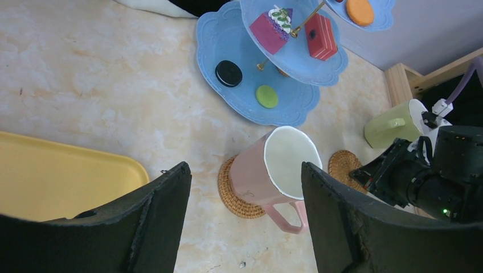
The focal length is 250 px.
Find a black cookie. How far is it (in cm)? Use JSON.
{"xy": [226, 70], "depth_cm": 40.8}
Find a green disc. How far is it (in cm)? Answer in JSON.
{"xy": [267, 98], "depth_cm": 43.5}
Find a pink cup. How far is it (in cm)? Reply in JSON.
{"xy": [265, 170], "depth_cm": 25.0}
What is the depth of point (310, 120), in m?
0.49
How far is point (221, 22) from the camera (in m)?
0.44
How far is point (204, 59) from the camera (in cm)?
40.0
